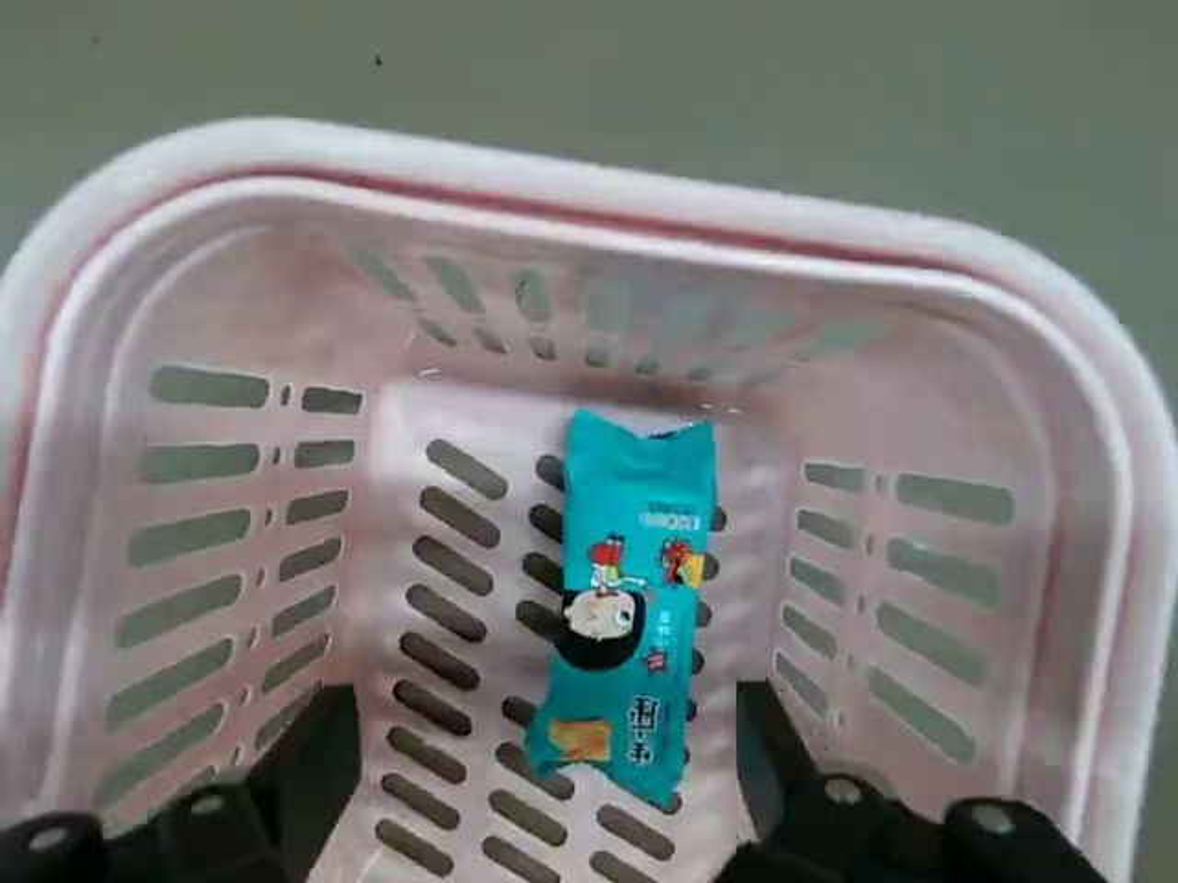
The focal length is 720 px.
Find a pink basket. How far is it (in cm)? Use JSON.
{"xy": [1057, 313], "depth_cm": 11.5}
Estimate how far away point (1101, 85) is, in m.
0.267
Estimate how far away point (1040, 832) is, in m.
0.088
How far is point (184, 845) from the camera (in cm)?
9.2
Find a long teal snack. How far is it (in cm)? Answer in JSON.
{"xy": [630, 607], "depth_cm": 23.1}
